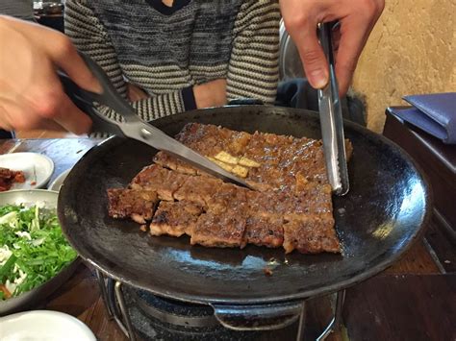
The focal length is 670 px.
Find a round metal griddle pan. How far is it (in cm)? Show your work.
Location: (237, 270)
Opposite edges: (63, 227), (427, 212)
Apparent size = sqrt((427 - 63)^2 + (227 - 212)^2) = 364 px
Actual size ≈ 33.3 cm
Distance from the camera = focal length * actual size / apparent size = 670 * 33.3 / 364 = 61.3 cm
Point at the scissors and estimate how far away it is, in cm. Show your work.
Location: (135, 122)
Opposite edges: (58, 72), (250, 187)
Apparent size = sqrt((250 - 58)^2 + (187 - 72)^2) = 224 px
Actual size ≈ 21.4 cm
Distance from the camera = focal length * actual size / apparent size = 670 * 21.4 / 224 = 64.0 cm
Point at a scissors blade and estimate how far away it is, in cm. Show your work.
Location: (177, 150)
Opposite edges: (122, 123), (253, 188)
Apparent size = sqrt((253 - 122)^2 + (188 - 123)^2) = 146 px
Actual size ≈ 14.4 cm
Distance from the camera = focal length * actual size / apparent size = 670 * 14.4 / 146 = 66.1 cm
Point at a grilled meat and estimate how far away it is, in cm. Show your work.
Location: (235, 206)
Opposite edges: (110, 190), (331, 198)
Apparent size = sqrt((331 - 110)^2 + (198 - 190)^2) = 221 px
Actual size ≈ 22.1 cm
Distance from the camera = focal length * actual size / apparent size = 670 * 22.1 / 221 = 67.0 cm
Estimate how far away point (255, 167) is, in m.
0.719
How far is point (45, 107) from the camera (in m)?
0.571
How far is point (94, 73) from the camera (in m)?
0.616
